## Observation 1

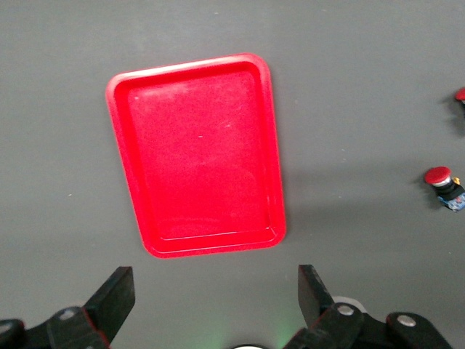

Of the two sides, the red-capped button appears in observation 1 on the right.
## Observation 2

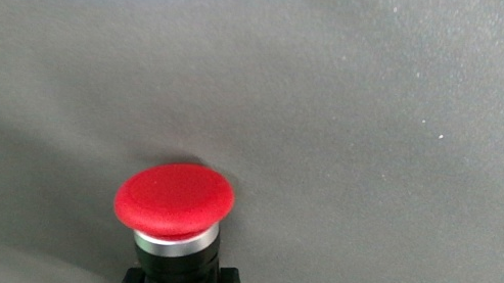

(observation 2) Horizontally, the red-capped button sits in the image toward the left.
